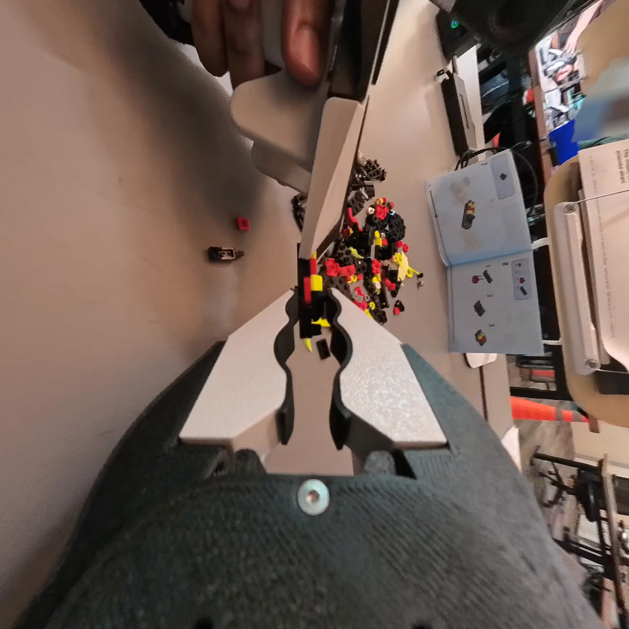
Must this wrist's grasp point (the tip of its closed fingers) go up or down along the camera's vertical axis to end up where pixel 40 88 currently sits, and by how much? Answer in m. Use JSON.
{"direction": "up", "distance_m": 0.088}

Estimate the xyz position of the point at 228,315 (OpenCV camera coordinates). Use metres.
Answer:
(-0.055, 0.001, 0.170)

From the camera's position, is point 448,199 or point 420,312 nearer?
point 420,312

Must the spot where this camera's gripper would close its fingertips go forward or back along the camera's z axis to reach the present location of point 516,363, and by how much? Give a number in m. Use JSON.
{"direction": "forward", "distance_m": 3.182}

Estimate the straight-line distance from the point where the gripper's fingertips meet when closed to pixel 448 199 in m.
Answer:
0.329

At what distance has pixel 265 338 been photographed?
0.096 m

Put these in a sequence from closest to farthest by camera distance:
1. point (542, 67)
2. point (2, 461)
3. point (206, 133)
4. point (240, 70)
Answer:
point (2, 461) → point (240, 70) → point (206, 133) → point (542, 67)

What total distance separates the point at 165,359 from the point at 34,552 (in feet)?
0.285

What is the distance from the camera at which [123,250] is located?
0.445 ft

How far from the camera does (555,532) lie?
353.2cm

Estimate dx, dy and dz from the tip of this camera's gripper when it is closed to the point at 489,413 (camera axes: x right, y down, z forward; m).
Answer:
(0.315, 0.193, 0.322)

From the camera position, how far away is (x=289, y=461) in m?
0.189

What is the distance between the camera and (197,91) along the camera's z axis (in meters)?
0.170

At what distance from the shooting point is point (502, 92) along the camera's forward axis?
79.84 inches

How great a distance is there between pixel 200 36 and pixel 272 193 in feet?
0.290

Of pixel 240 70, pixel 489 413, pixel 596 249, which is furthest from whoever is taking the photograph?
pixel 489 413

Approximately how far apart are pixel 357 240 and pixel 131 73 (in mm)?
189

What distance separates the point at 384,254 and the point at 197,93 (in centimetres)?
20.6

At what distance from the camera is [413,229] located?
0.351 meters

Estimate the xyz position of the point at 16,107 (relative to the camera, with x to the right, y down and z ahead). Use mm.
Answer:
(-129, -90, 114)

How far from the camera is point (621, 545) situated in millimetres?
2958

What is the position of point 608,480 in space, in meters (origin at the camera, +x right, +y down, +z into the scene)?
(3.329, 1.881, 2.991)

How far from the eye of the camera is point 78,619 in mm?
37

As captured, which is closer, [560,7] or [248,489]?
[248,489]

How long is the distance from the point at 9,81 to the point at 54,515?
186 millimetres

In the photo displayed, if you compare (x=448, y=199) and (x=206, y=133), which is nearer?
(x=206, y=133)
